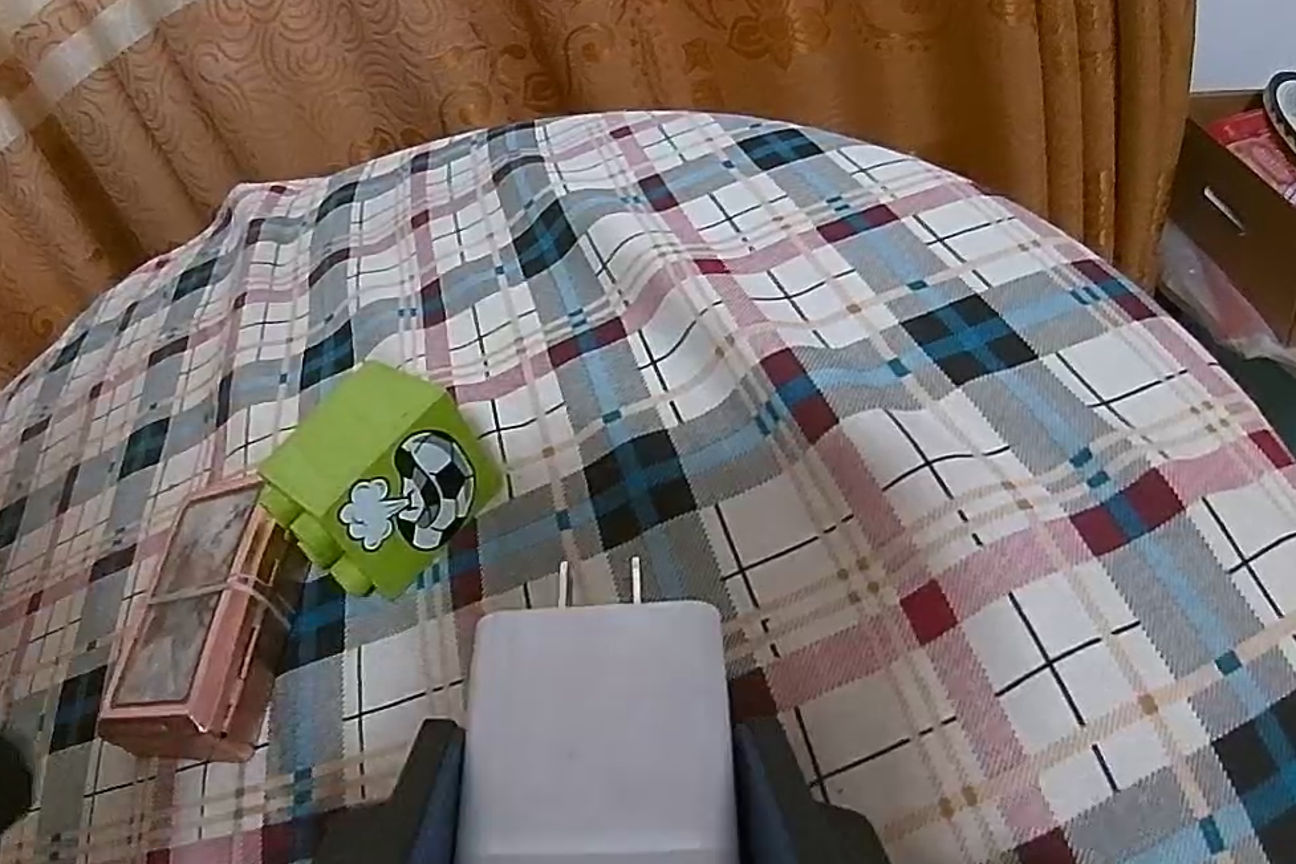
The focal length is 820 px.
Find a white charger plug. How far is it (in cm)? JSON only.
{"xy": [596, 786], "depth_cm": 10.5}
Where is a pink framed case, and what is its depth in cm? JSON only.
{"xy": [200, 632], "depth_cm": 16.6}
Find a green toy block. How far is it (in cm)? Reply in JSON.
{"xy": [388, 498], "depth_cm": 16.5}
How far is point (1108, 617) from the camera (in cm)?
10.9
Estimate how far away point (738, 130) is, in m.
0.24
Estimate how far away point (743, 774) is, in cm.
10.5
